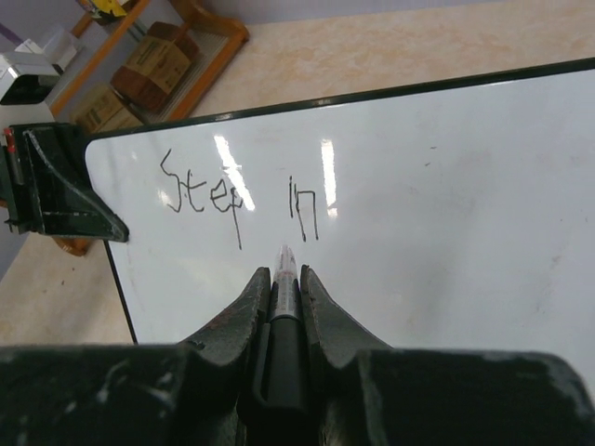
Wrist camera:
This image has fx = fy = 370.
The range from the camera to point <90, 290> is 0.573 metres.
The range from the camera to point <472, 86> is 0.205 metres.
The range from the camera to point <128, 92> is 0.632 metres.
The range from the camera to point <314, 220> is 0.270 metres.
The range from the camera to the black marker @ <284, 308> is 0.109 metres.
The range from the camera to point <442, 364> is 0.033 metres.
